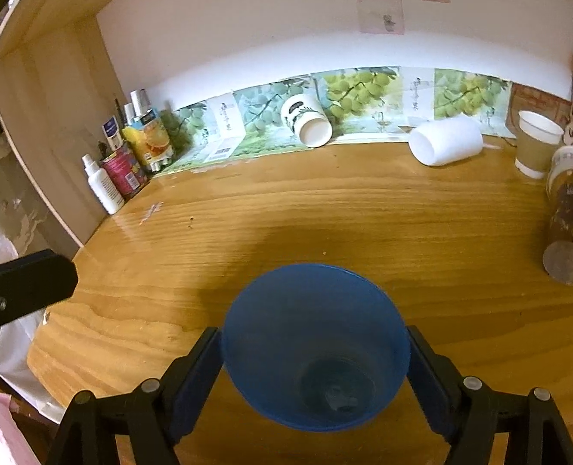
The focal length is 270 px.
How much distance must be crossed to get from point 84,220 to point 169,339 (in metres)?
0.374

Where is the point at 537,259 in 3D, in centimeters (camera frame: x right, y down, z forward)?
(23.9, 1.8, 17.0)

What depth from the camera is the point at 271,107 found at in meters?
0.468

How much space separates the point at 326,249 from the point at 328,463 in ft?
0.596

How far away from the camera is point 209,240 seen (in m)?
0.302

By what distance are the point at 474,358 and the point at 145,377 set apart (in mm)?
274

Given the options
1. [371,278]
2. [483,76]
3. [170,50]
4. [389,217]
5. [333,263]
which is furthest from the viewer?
[170,50]

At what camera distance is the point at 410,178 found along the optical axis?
0.296m

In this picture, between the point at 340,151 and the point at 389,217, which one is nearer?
the point at 389,217

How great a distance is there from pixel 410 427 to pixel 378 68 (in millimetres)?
481

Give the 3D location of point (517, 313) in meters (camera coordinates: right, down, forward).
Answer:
(0.184, 0.061, 0.145)

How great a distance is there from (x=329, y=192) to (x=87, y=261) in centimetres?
41.3

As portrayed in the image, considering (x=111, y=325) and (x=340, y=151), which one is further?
(x=340, y=151)

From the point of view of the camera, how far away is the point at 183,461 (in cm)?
13.3

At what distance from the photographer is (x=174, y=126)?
20.94 inches

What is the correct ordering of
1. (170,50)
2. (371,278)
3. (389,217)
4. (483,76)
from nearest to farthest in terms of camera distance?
(371,278), (389,217), (483,76), (170,50)

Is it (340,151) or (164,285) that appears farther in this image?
(340,151)

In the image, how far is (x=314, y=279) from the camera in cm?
9.5

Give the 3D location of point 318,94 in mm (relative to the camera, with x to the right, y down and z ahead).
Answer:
(51, -249, 432)

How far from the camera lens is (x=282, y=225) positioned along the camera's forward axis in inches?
11.31

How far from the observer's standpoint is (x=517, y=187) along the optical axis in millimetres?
243

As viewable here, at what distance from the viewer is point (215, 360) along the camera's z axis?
9.4cm

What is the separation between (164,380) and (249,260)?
19.1 cm
